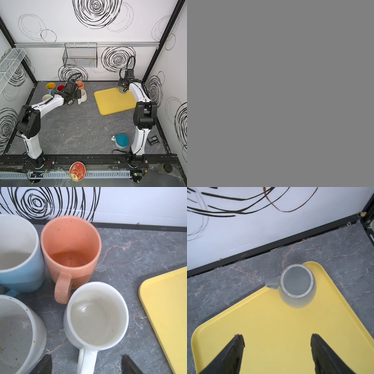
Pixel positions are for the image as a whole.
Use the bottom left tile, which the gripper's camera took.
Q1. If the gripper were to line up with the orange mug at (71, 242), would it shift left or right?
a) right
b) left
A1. b) left

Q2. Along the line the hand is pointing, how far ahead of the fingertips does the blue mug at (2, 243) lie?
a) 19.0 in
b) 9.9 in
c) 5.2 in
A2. c) 5.2 in

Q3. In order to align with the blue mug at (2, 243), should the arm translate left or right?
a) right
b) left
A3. b) left

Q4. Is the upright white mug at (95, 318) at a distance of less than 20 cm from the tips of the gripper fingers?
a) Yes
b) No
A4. a) Yes

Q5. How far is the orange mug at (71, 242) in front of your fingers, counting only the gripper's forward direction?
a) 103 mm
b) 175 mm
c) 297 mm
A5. b) 175 mm

